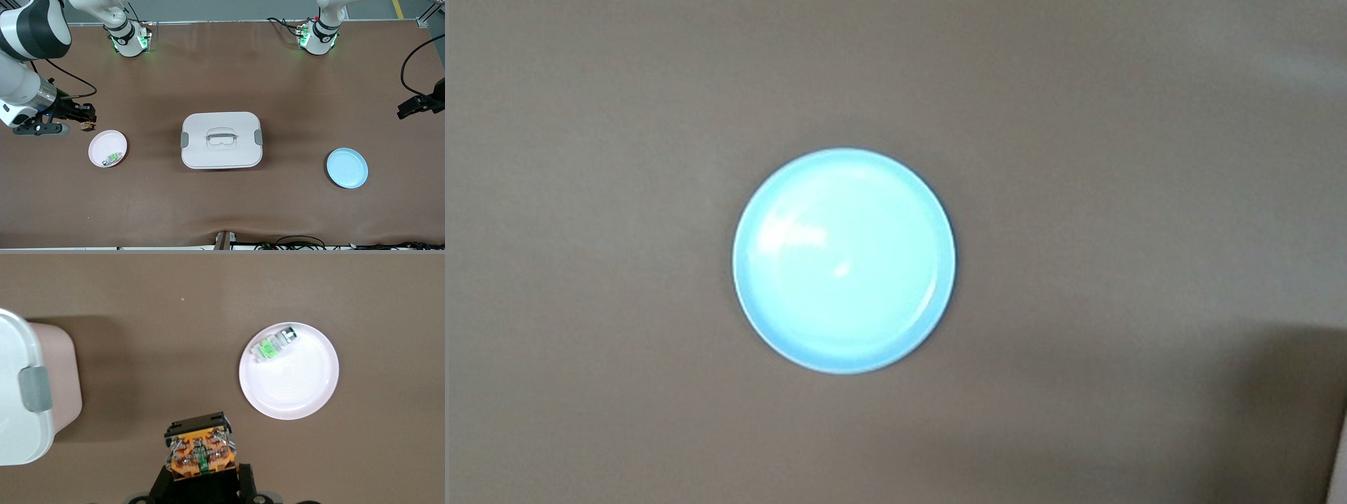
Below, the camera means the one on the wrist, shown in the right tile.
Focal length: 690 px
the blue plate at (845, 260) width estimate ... 189 millimeters
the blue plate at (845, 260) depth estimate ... 591 millimeters
